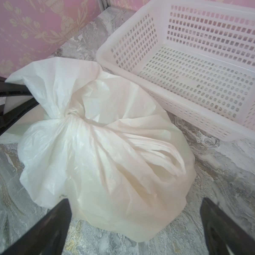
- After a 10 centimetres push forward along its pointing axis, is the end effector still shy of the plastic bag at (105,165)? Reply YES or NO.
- NO
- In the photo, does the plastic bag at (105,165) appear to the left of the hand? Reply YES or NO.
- YES
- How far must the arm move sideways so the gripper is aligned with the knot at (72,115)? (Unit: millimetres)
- Left by 74 millimetres
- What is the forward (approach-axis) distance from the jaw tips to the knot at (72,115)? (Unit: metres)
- 0.103 metres
